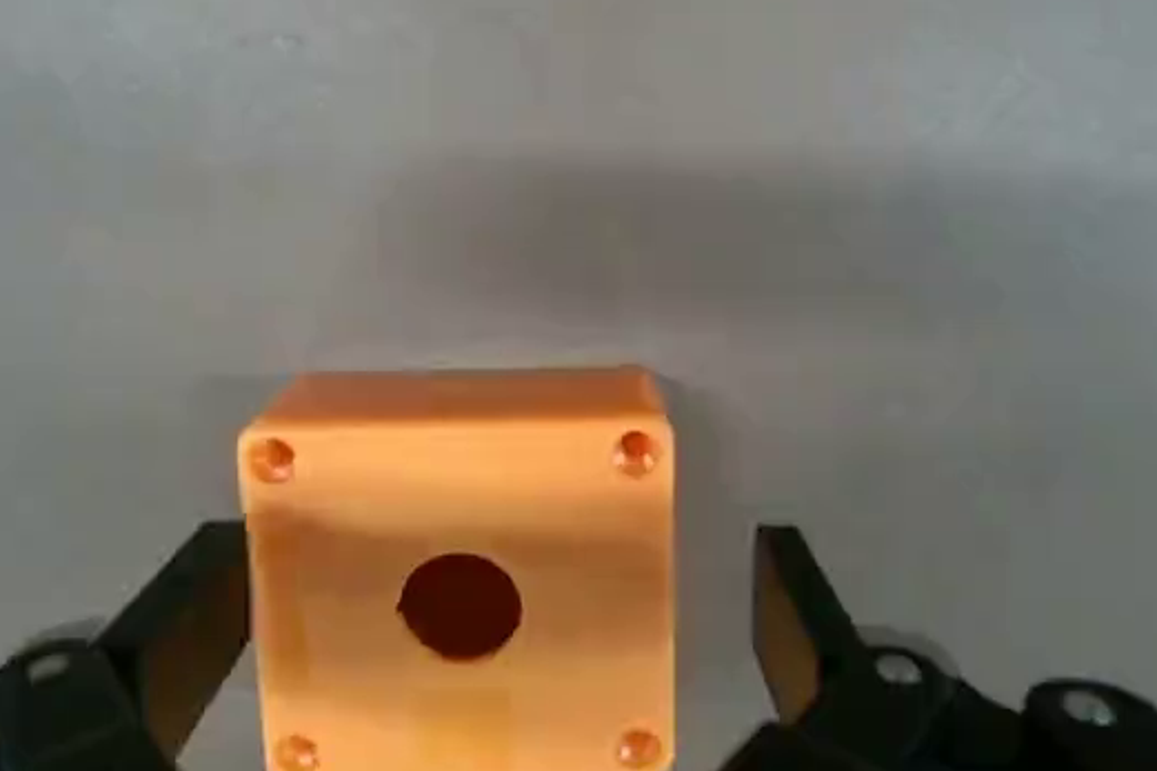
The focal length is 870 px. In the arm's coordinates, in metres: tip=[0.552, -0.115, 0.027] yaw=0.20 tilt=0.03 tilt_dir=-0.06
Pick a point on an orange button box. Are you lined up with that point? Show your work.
Orange button box: at (460, 569)
Spot straight below the gripper: (506, 538)
Error right in the image ≈ -0.008 m
Error up in the image ≈ -0.005 m
Image right, in the arm's axes = (cos(yaw), sin(yaw)) = (cos(0.20), sin(0.20)) = (0.980, 0.199)
Image up, in the arm's axes = (-sin(yaw), cos(yaw)) = (-0.199, 0.980)
Move = error right · image right + error up · image up = -0.008 · (0.980, 0.199) + (-0.005) · (-0.199, 0.980) = (-0.007, -0.006) m
Target = tip + move = (0.552, -0.115) + (-0.007, -0.006) = (0.545, -0.121) m
Length of the move = √((-0.007)² + (-0.006)²) = 0.009 m
Lined up (within 0.02 m)? 0.009 < 0.02, so yes
